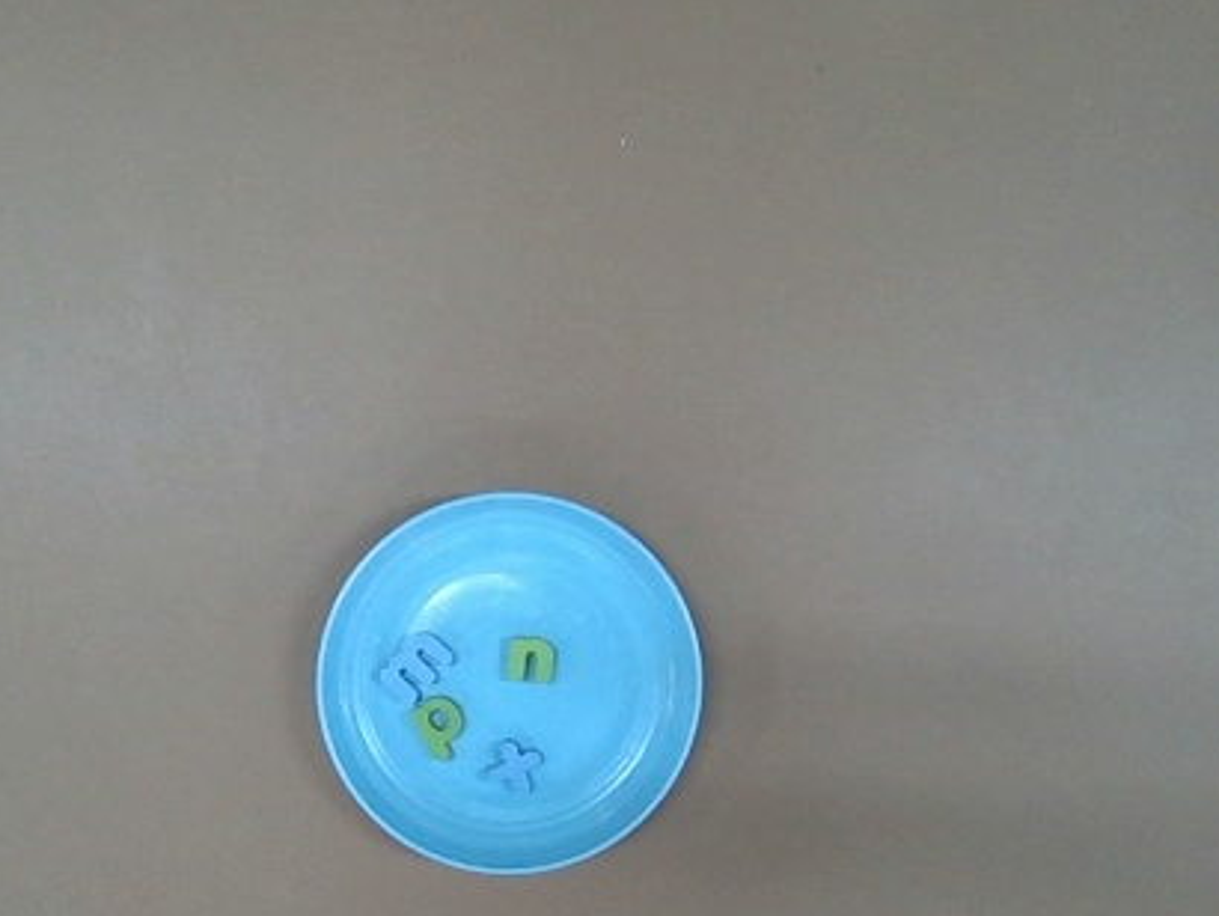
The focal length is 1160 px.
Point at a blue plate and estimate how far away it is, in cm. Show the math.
Pixel: (509, 676)
Endpoints: (319, 684), (700, 684)
Size in pixels = 700 - 319 = 381 px
Physical size ~ 19.8 cm
Depth = focal length * physical size / size in pixels = 1160 * 19.8 / 381 = 60.3 cm
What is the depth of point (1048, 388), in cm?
62.3
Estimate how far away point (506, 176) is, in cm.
60.1
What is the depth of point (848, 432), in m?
0.620
